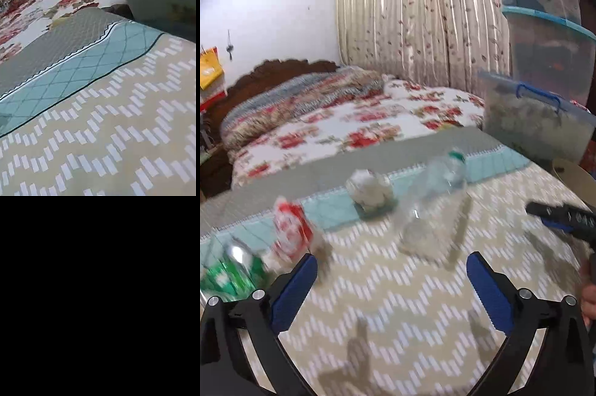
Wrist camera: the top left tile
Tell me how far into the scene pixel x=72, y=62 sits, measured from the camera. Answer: Approximately 28.0 cm.
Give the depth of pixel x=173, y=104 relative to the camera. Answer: Somewhere near 16.7 cm.
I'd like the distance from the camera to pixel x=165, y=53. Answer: Around 21.7 cm.
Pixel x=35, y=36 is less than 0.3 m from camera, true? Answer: No.
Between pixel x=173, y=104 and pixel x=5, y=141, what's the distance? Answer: Around 15.8 cm.
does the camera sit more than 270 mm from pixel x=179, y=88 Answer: No.
